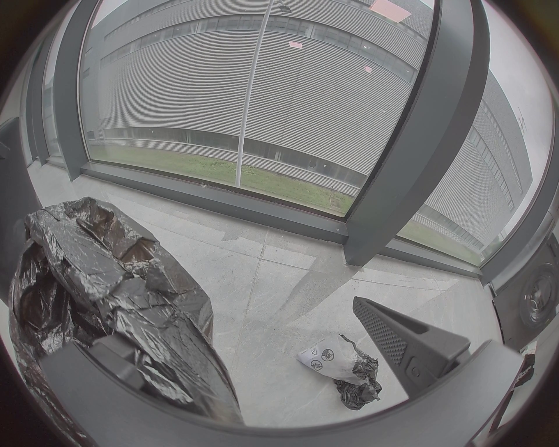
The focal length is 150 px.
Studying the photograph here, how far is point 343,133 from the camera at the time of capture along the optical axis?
13.41 inches

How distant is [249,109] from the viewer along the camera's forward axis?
33.1 cm

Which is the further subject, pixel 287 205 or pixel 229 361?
pixel 287 205

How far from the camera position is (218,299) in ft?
0.957

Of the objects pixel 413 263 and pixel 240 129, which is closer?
pixel 240 129

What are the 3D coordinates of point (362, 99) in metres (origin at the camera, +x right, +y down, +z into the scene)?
(0.202, -0.304, 0.275)

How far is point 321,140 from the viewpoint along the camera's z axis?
36.3cm

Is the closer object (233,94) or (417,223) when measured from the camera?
(233,94)

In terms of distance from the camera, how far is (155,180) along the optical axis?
446 millimetres

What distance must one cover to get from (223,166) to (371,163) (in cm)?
44.8

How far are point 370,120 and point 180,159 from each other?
0.593m

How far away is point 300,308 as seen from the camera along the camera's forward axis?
31.8cm

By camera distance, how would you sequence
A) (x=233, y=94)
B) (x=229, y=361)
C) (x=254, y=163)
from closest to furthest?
(x=229, y=361) < (x=233, y=94) < (x=254, y=163)

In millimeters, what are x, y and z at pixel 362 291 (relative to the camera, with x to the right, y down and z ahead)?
(236, 190, 378)

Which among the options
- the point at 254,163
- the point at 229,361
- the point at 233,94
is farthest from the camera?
the point at 254,163

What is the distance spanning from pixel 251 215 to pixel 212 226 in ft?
0.403

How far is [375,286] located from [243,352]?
1.316 ft

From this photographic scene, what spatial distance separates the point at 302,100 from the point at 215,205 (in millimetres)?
381

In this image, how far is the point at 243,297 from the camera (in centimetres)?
30.8

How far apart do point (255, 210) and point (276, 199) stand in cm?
8.8

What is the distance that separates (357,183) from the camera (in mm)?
422

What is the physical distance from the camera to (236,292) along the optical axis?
1.026 ft

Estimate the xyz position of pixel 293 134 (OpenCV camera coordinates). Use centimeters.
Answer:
(3.7, -23.7, 36.3)
